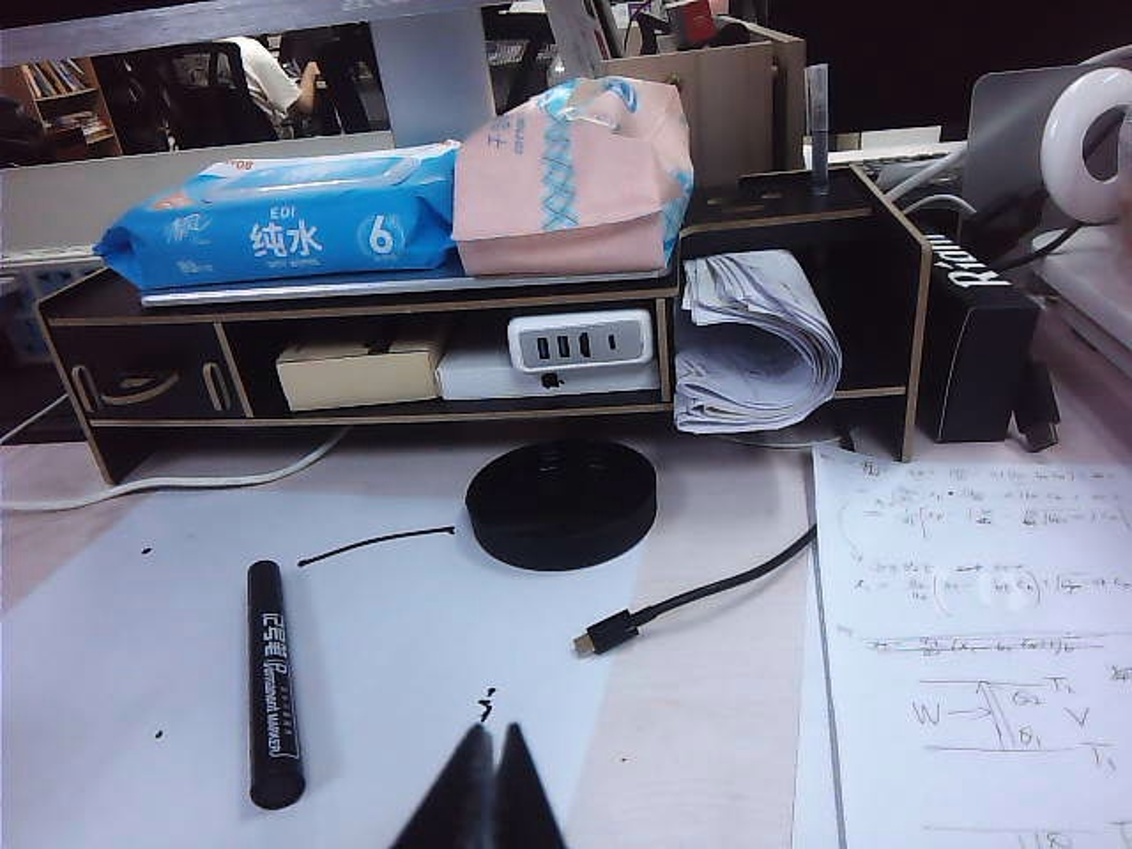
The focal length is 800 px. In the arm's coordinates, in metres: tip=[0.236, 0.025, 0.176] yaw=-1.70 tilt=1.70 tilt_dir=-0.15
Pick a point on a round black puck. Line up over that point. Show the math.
Round black puck: pixel (561, 503)
Spot straight below the gripper: below the image
Offset right in the image: about -0.018 m
Offset up in the image: about 0.292 m
Image right, in the arm's axes = (cos(yaw), sin(yaw)) = (cos(-1.70), sin(-1.70)) = (-0.129, -0.992)
Image up, in the arm's axes = (-sin(yaw), cos(yaw)) = (0.992, -0.129)
Move = offset right * image right + offset up * image up = -0.018 * (-0.129, -0.992) + 0.292 * (0.992, -0.129) = (0.292, -0.020) m
New position = tip + move = (0.236, 0.025) + (0.292, -0.020) = (0.528, 0.005) m
Distance to move = sqrt(0.292^2 + (-0.020)^2) = 0.293 m
Already lined up (within 0.02 m)? 0.293 >= 0.02, so no
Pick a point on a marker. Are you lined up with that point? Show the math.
Marker: pixel (271, 681)
Spot straight below the gripper: below the image
Offset right in the image: about -0.128 m
Offset up in the image: about 0.173 m
Image right, in the arm's axes = (cos(yaw), sin(yaw)) = (cos(-1.70), sin(-1.70)) = (-0.129, -0.992)
Image up, in the arm's axes = (-sin(yaw), cos(yaw)) = (0.992, -0.129)
Move = offset right * image right + offset up * image up = -0.128 * (-0.129, -0.992) + 0.173 * (0.992, -0.129) = (0.188, 0.105) m
New position = tip + move = (0.236, 0.025) + (0.188, 0.105) = (0.424, 0.130) m
Distance to move = sqrt(0.188^2 + 0.105^2) = 0.215 m
Lined up (within 0.02 m)? 0.215 >= 0.02, so no
